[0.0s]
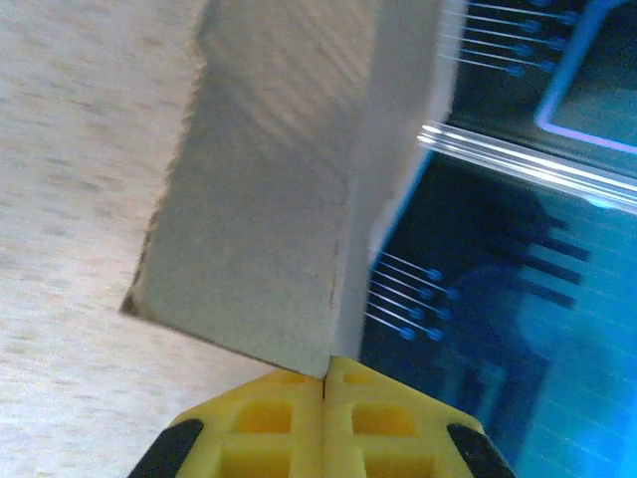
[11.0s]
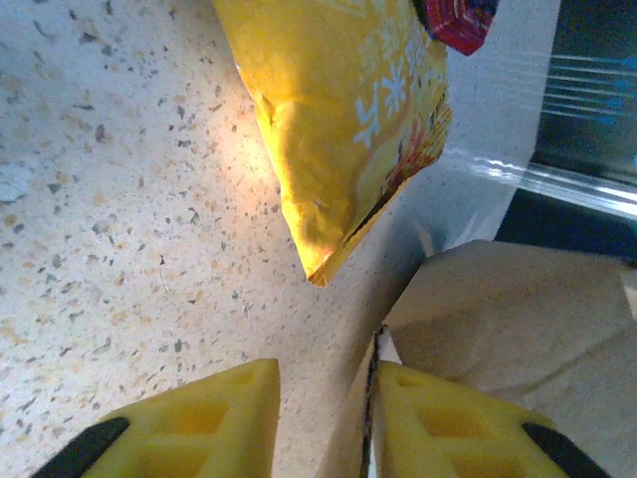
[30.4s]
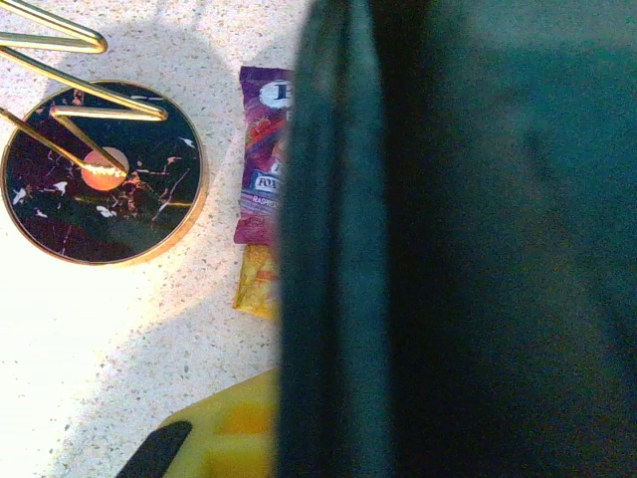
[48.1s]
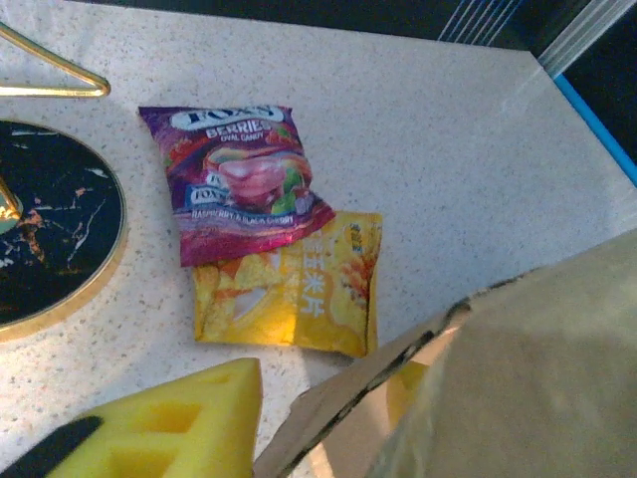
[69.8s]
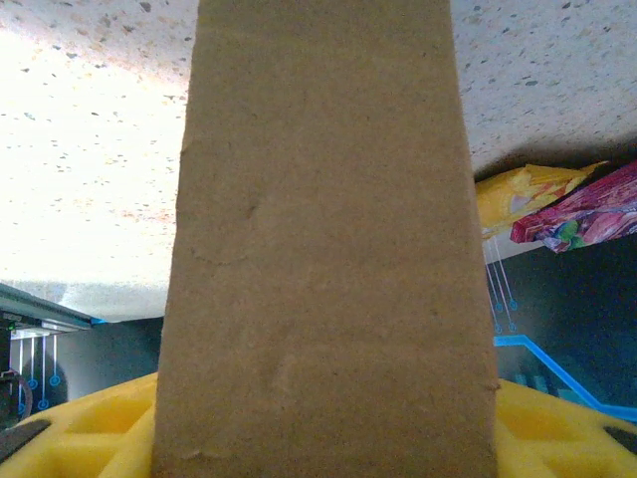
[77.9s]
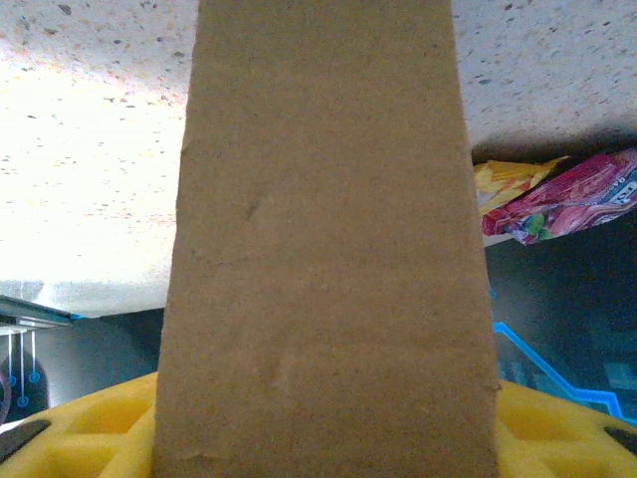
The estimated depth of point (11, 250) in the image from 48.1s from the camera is 23.1 centimetres.
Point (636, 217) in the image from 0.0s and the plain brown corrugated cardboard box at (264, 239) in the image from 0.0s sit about 76.6 centimetres from each other.
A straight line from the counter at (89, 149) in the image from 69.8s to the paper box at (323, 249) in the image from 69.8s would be 13.8 centimetres long.
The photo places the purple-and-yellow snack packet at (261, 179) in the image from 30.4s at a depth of 30.0 centimetres.
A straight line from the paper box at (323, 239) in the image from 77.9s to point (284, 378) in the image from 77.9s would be 2.2 centimetres long.
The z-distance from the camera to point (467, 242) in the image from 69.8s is 6.1 centimetres.
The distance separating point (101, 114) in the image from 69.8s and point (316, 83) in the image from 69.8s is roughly 10.3 centimetres.
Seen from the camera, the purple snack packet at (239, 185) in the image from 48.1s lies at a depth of 29.3 centimetres.
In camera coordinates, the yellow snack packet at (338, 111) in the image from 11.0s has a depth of 10.6 centimetres.
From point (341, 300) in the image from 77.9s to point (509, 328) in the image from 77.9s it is 72.6 centimetres.
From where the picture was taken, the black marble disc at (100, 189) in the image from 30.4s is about 30.2 centimetres away.
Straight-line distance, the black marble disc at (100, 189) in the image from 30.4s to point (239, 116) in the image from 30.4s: 13.0 centimetres.
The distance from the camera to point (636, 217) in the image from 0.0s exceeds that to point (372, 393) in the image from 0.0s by 55.7 centimetres.
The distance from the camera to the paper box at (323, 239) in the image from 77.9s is 6.1 centimetres.
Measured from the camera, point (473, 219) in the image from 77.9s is 6.2 centimetres away.
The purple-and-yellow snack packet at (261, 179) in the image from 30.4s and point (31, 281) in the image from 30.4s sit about 20.1 centimetres from each other.
